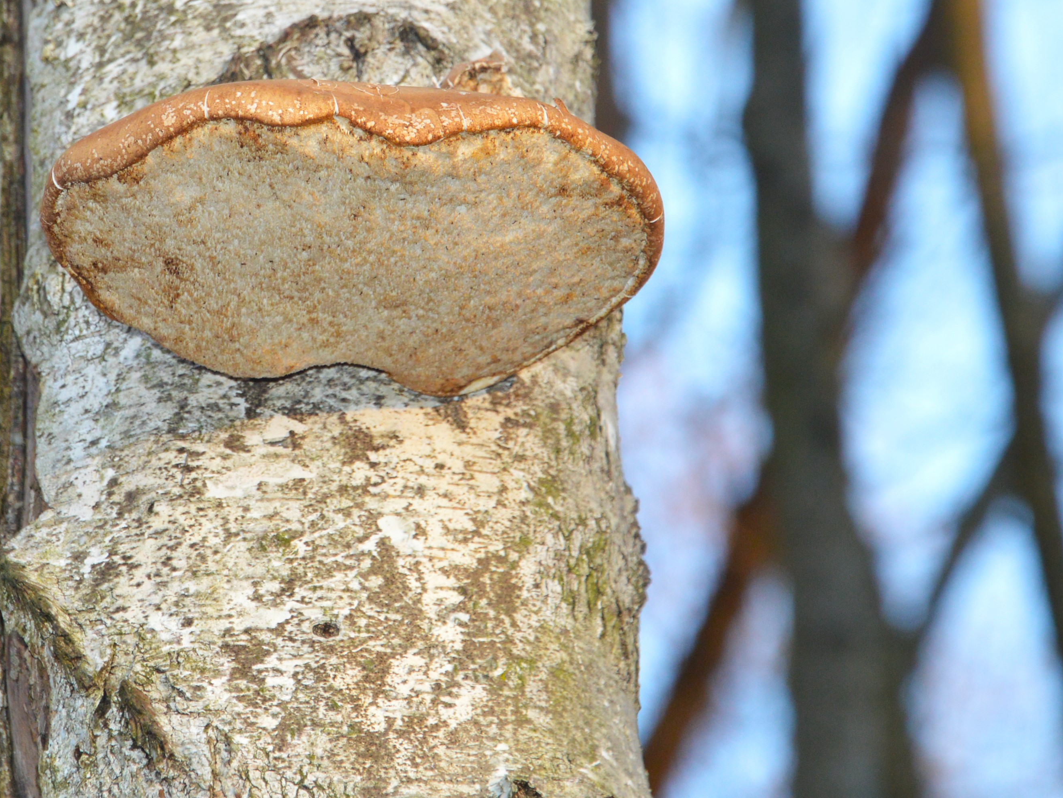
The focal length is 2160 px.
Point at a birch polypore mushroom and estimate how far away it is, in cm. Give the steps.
Pixel: (352, 228)
Endpoints: (43, 218), (662, 238)
Span in pixels = √((662 − 43)² + (238 − 218)²) = 619 px
True span ≈ 14.9 cm
Distance = focal length × true span ÷ span in pixels = 2160 × 14.9 ÷ 619 = 52.0 cm
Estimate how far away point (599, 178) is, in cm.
50.9
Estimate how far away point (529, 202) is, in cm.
51.4
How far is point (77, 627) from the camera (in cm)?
52.2
